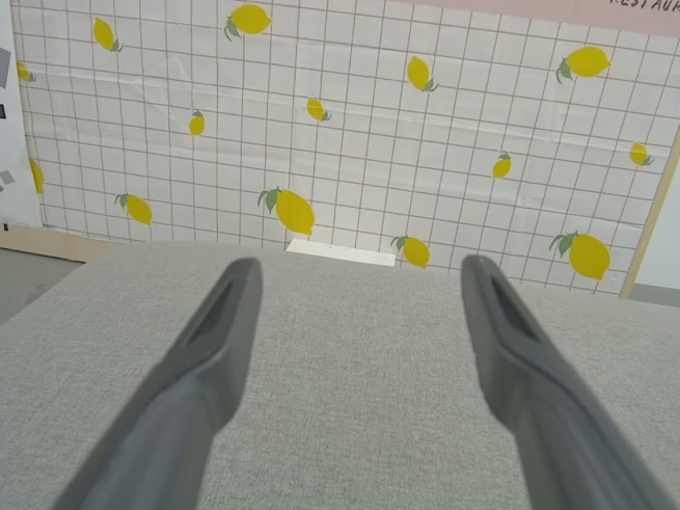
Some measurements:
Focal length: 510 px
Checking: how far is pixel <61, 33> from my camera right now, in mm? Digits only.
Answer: 945
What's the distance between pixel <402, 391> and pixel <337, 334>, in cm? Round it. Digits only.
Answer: 7
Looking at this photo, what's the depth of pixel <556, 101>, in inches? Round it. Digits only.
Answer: 35
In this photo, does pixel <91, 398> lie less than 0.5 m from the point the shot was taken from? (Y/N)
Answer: Y
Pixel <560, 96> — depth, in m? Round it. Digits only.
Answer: 0.88
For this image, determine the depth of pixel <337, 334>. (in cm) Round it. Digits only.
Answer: 40
